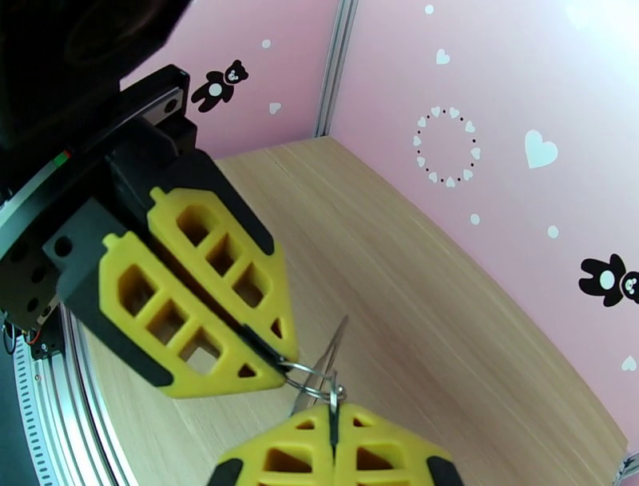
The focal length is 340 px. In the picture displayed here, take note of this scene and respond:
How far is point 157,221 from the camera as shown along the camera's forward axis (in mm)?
79

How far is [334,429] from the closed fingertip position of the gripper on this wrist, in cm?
1.6

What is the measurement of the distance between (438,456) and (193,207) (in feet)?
0.293

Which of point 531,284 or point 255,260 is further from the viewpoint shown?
point 531,284

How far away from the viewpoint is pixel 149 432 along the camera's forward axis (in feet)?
1.039

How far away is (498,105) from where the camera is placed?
1.673 ft

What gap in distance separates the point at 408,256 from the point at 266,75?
1.799 ft

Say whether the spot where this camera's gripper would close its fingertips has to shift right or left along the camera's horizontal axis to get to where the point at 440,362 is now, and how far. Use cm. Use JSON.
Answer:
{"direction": "right", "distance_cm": 16.3}

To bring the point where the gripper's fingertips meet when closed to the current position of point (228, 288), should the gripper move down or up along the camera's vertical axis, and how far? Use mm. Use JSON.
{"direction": "up", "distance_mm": 39}

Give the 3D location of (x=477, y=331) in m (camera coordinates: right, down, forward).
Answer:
(0.250, 0.136, 0.526)

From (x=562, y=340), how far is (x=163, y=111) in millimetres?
701

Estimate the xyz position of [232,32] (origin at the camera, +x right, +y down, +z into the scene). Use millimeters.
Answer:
(-223, -490, 600)

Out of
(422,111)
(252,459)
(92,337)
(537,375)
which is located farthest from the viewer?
(422,111)

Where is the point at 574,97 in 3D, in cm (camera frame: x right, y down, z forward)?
(39.4, -25.0, 38.0)

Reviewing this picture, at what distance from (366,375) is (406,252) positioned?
10.57 inches

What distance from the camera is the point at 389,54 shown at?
0.669 meters

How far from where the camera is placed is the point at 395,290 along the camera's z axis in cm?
55.7

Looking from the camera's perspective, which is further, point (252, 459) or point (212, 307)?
point (212, 307)

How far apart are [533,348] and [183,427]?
0.584 meters

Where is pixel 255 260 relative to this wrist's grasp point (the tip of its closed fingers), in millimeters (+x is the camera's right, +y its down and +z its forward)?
(-24, -46, 6)

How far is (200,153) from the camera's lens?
9.2 centimetres

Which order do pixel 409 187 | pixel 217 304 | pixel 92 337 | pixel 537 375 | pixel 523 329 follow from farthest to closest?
pixel 409 187
pixel 523 329
pixel 537 375
pixel 92 337
pixel 217 304

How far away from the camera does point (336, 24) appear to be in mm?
719

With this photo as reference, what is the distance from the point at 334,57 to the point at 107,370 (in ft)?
2.820

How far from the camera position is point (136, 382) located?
357 millimetres

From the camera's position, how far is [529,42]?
404 millimetres

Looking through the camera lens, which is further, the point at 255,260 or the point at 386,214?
the point at 386,214
